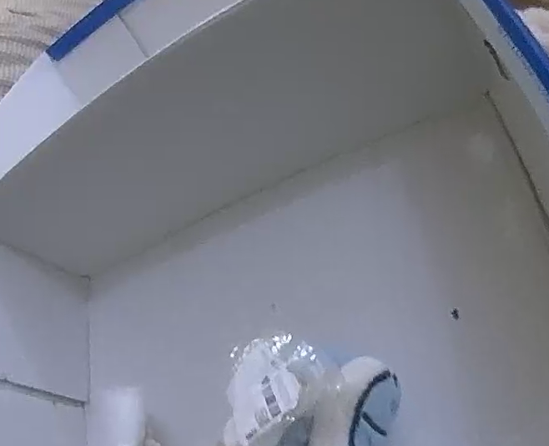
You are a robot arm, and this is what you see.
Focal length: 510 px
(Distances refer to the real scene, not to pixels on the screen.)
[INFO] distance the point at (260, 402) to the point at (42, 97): 0.390 meters
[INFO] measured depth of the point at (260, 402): 0.194 meters
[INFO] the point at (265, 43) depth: 0.246 meters
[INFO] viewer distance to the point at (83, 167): 0.297 meters
